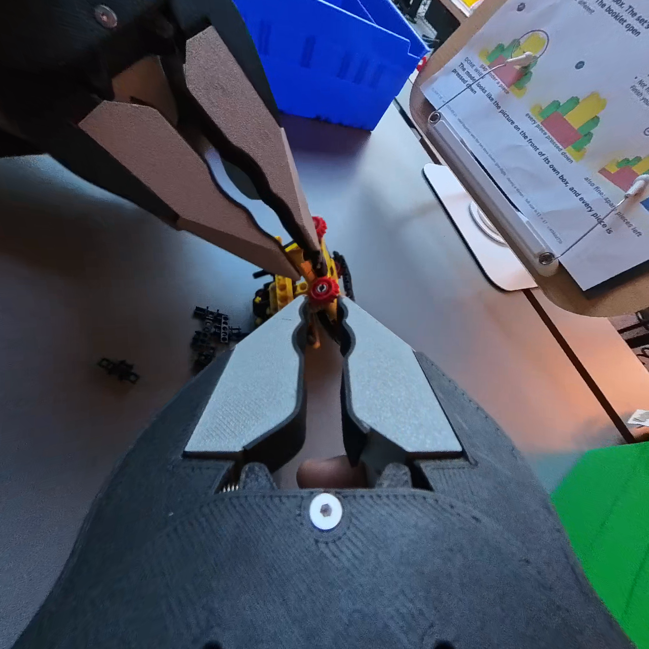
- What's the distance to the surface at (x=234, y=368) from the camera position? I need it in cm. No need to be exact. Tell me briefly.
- The scene depth at the surface at (x=234, y=368) is 9 cm.
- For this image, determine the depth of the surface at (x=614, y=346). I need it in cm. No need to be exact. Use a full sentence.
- The estimated depth of the surface at (x=614, y=346) from the camera is 39 cm.
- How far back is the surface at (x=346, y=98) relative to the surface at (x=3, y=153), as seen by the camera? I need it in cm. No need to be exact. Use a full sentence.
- Relative to the surface at (x=3, y=153), the surface at (x=346, y=98) is further back by 18 cm.
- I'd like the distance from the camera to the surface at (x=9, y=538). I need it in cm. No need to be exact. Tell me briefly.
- The depth of the surface at (x=9, y=538) is 11 cm.
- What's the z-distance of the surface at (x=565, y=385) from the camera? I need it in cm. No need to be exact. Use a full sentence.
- From the lens, the surface at (x=565, y=385) is about 31 cm away.
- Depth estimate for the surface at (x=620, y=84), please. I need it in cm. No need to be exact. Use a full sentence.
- From the lens, the surface at (x=620, y=84) is about 24 cm away.
